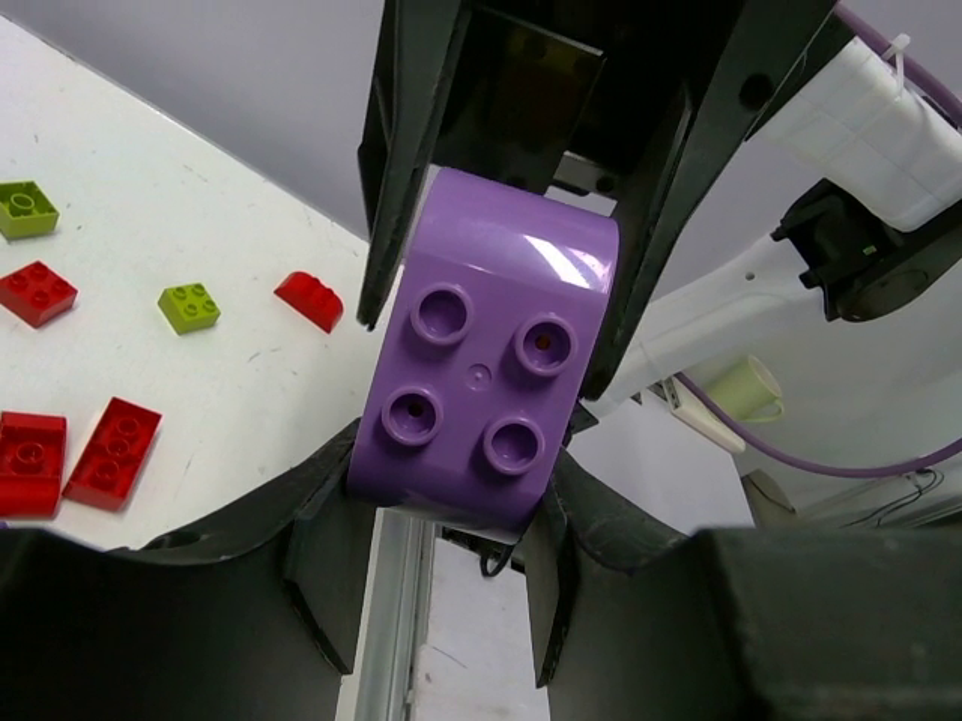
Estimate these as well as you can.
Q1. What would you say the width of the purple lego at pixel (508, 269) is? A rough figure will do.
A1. approx. 3cm

